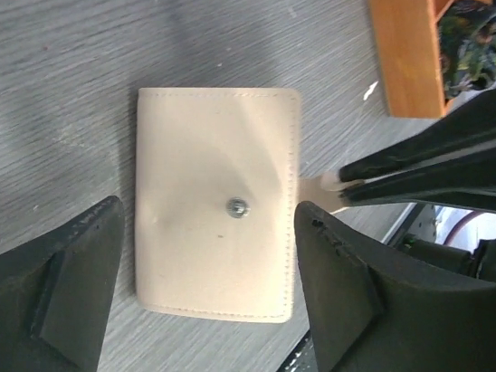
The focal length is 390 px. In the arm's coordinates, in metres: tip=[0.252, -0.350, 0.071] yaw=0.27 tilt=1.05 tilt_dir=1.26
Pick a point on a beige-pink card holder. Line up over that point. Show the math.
Beige-pink card holder: at (221, 186)
Spot straight below the gripper: (146, 196)
Error right in the image: about 0.019 m
Error up in the image: about 0.006 m
Image right, in the arm's axes = (cos(yaw), sin(yaw)) = (cos(0.27), sin(0.27)) = (0.964, 0.267)
Image up, in the arm's axes = (-sin(yaw), cos(yaw)) = (-0.267, 0.964)
Move = error right * image right + error up * image up = 0.019 * (0.964, 0.267) + 0.006 * (-0.267, 0.964) = (0.017, 0.011) m
Target = tip + move = (0.252, -0.350) + (0.017, 0.011) = (0.269, -0.339) m
Length of the move = sqrt(0.017^2 + 0.011^2) = 0.02025 m
Lined up already (within 0.02 m)? 0.02025 >= 0.02, so no
